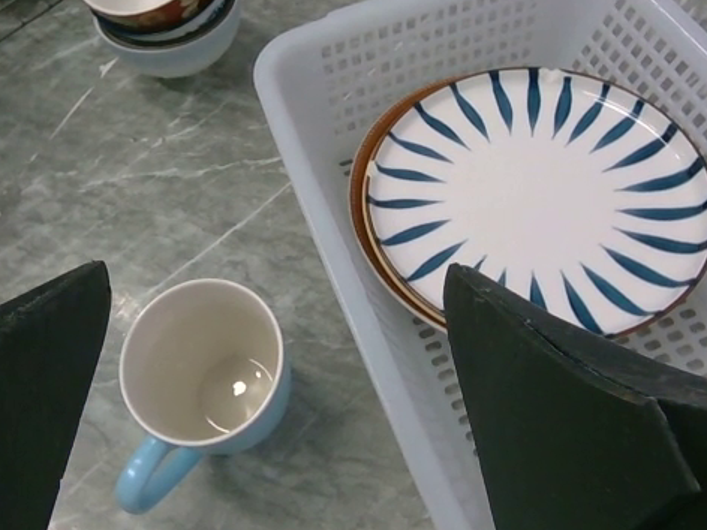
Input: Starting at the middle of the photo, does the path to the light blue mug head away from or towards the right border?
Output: away from
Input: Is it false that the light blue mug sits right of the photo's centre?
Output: yes
